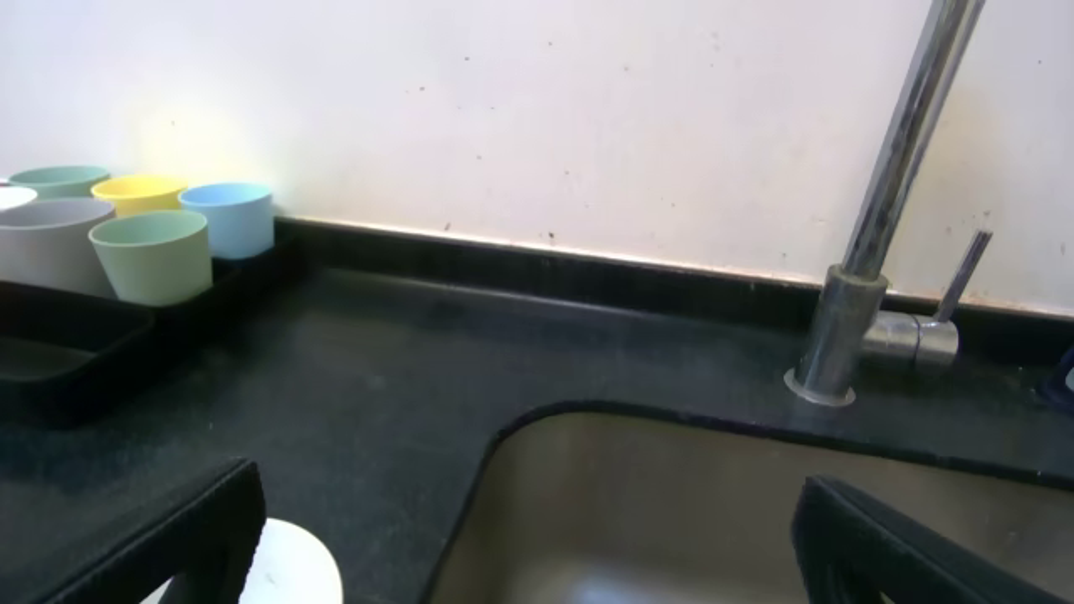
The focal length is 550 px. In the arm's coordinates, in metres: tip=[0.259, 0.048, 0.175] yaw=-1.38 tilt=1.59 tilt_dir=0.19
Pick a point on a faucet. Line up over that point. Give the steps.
Faucet: at (873, 252)
Spot straight below the gripper: below the picture
Gap right in the picture ~ 0.208 m
Gap up in the picture ~ 0.246 m
Picture right, in the arm's axes = (cos(yaw), sin(yaw)) = (cos(-1.38), sin(-1.38)) = (0.190, -0.982)
Picture up, in the arm's axes = (-sin(yaw), cos(yaw)) = (0.982, 0.190)
Move = gap right * picture right + gap up * picture up = 0.208 * (0.190, -0.982) + 0.246 * (0.982, 0.190) = (0.281, -0.158) m
New position = tip + move = (0.259, 0.048) + (0.281, -0.158) = (0.540, -0.110) m
Length of the move = sqrt(0.281**2 + (-0.158)**2) = 0.322 m
Lined up already (within 0.02 m)? 0.322 >= 0.02, so no
